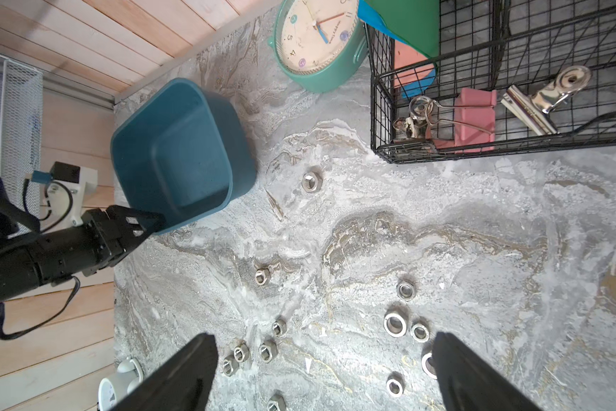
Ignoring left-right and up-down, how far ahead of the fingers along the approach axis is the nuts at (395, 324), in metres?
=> 0.122 metres
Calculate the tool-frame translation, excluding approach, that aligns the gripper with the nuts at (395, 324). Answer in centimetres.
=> Right by 7.5 centimetres, down by 13.6 centimetres
